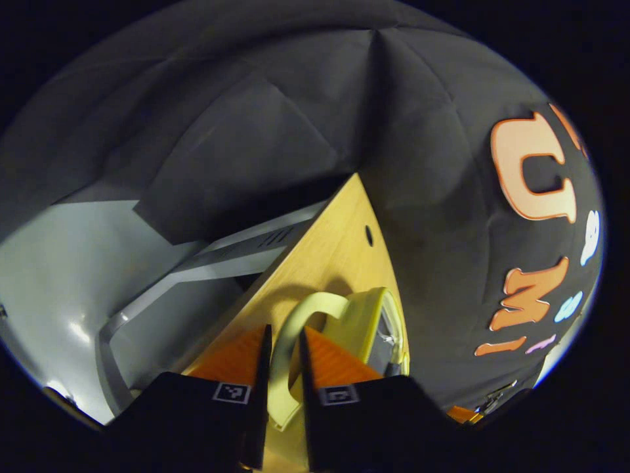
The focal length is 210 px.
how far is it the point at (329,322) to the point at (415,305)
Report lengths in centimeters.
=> ~56.6 cm
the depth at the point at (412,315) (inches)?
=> The camera is 25.1 in from the point at (412,315).
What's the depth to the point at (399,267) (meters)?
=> That's 0.642 m.
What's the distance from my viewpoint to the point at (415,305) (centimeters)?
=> Maybe 62.9 cm.
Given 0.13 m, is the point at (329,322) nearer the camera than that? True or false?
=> false
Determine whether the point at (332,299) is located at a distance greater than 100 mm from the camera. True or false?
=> true
